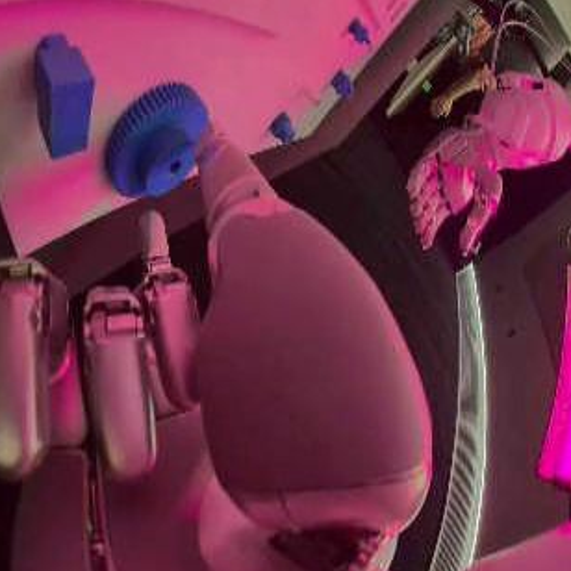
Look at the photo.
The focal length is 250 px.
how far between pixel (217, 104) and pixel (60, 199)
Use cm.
10.5 cm.
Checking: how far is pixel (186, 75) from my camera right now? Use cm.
9.7 cm.
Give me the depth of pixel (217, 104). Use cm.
13.8 cm.
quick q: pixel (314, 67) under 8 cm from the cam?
No.
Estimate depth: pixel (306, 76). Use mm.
202 mm.
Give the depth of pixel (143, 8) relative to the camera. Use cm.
5.3 cm.
